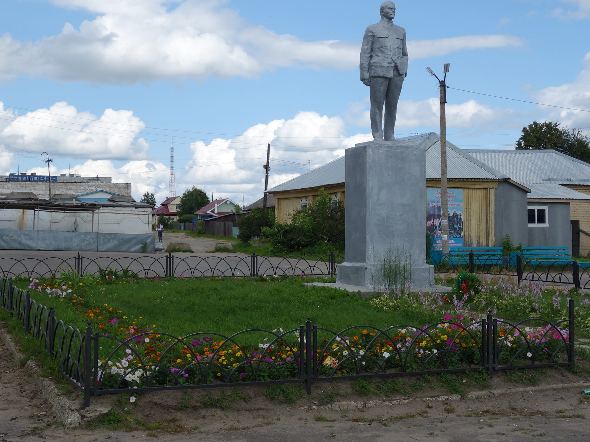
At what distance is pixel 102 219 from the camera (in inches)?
1538

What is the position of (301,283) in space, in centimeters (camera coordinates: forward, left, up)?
(1296, -13, -120)

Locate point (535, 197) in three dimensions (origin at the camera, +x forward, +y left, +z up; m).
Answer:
(29.36, -10.36, 1.03)

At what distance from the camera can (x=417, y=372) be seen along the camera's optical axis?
6.89 meters

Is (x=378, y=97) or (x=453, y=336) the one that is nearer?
(x=453, y=336)

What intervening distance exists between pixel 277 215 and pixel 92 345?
31967 millimetres

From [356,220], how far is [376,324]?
350 cm

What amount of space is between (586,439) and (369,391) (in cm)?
193

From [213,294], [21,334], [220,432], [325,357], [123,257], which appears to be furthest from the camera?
[123,257]

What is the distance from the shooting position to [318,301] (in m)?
10.6

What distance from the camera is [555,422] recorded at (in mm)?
6288

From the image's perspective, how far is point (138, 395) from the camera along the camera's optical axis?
19.7 ft

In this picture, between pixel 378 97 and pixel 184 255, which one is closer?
pixel 378 97

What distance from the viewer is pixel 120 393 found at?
5.98 meters

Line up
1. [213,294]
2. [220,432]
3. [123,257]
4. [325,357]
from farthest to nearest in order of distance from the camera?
[123,257] > [213,294] > [325,357] > [220,432]

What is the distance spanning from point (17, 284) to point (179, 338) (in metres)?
7.41

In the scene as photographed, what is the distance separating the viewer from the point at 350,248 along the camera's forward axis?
12.2 meters

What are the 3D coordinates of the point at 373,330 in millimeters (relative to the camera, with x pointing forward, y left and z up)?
(7327, -847, -1173)

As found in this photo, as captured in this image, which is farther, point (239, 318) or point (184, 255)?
point (184, 255)

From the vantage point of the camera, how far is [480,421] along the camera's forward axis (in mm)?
6257

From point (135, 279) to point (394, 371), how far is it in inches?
319

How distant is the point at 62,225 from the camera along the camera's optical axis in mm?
37698

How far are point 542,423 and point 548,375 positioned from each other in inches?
53.5
